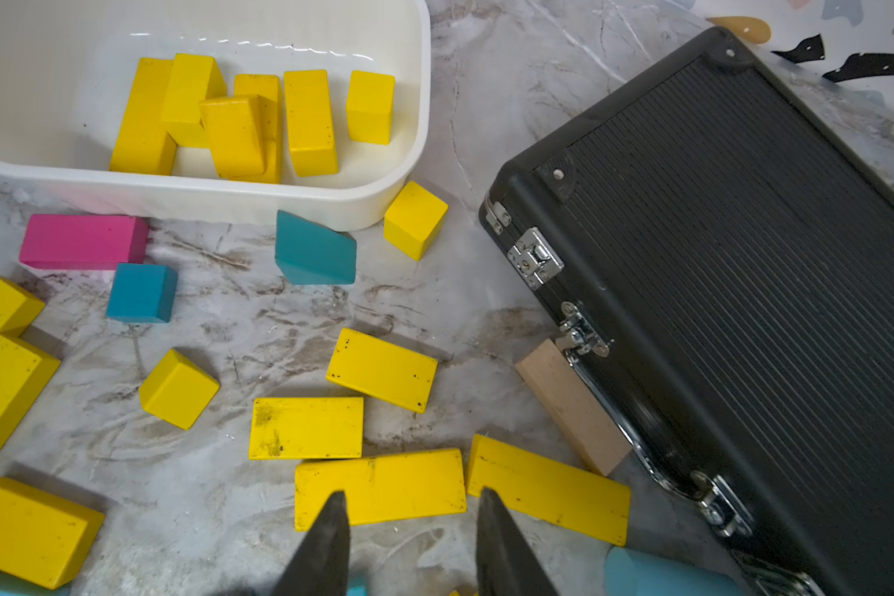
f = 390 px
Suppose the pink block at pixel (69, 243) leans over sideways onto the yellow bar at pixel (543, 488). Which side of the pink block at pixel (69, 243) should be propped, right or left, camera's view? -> right
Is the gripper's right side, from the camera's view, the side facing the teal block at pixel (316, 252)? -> no
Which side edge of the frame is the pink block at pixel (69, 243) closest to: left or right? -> left
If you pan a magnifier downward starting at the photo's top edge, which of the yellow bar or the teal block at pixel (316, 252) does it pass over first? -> the teal block
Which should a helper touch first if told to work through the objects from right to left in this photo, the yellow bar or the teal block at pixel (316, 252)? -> the yellow bar
